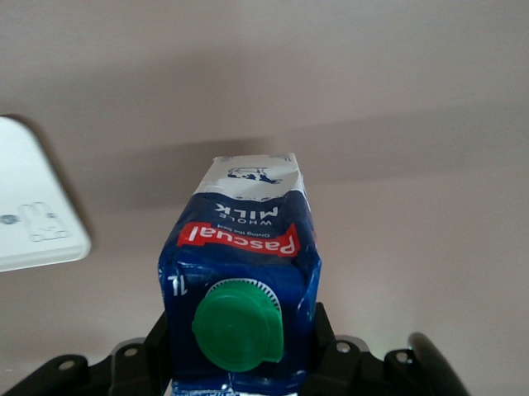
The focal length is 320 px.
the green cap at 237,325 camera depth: 11.8 centimetres.
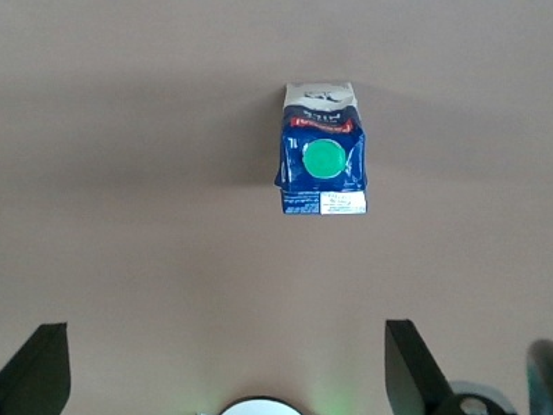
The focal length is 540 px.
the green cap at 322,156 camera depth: 44.7 centimetres.
